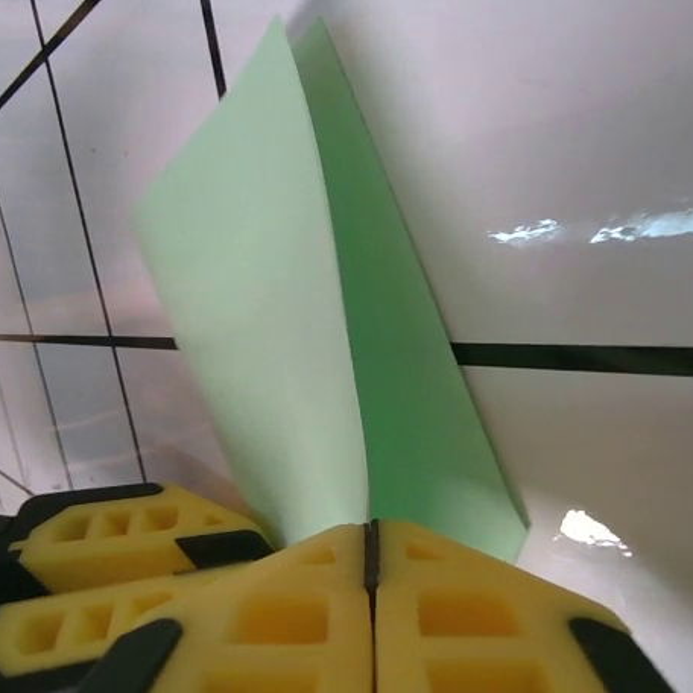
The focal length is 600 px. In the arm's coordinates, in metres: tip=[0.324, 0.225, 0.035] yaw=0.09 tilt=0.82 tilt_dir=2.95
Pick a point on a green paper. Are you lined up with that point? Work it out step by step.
Green paper: pixel (436, 479)
Going straight down, the gripper lands at: (464, 500)
Gap right in the image ≈ -0.007 m
Gap up in the image ≈ 0.003 m
Image right, in the arm's axes = (cos(yaw), sin(yaw)) = (cos(0.09), sin(0.09)) = (0.996, 0.090)
Image up, in the arm's axes = (-sin(yaw), cos(yaw)) = (-0.090, 0.996)
Move = gap right × image right + gap up × image up = -0.007 × (0.996, 0.090) + 0.003 × (-0.090, 0.996) = (-0.007, 0.002) m
Target = tip + move = (0.324, 0.225) + (-0.007, 0.002) = (0.317, 0.227) m
Length of the move = √((-0.007)² + 0.002²) = 0.007 m
Lined up (within 0.02 m)? 0.007 < 0.02, so yes
